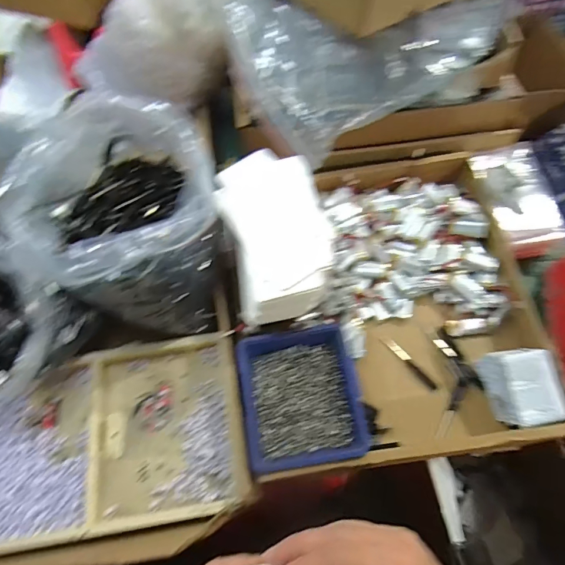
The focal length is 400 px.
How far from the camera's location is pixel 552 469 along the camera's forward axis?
0.806 m

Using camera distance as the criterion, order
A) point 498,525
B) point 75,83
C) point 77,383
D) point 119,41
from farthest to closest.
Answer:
point 498,525 → point 75,83 → point 119,41 → point 77,383

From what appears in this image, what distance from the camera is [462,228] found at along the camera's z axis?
0.536 meters

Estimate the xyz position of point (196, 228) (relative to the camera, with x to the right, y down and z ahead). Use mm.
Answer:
(-90, -57, 423)

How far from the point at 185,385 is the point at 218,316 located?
9.8 centimetres

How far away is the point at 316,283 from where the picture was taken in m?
0.421

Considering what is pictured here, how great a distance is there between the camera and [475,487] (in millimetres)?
984

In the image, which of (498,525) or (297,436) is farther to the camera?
(498,525)

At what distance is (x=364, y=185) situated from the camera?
0.568m

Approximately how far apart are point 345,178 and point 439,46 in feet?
0.610

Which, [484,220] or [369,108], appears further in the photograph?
[484,220]

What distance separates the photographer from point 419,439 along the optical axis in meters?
0.451

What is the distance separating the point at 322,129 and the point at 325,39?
11.5 centimetres

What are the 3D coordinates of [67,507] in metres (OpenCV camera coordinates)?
(-0.233, 0.244, 0.439)

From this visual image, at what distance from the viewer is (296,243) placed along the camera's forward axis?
445 millimetres

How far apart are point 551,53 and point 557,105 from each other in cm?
13.5

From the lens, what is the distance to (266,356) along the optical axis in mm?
473

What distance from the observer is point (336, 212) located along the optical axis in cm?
54.9

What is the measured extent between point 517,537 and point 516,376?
64.6 centimetres

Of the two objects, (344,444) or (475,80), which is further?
(475,80)

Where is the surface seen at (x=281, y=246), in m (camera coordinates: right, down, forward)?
(-0.002, -0.040, 0.444)

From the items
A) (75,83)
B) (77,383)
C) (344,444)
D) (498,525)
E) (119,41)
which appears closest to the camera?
(344,444)

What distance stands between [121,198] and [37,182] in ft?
0.328
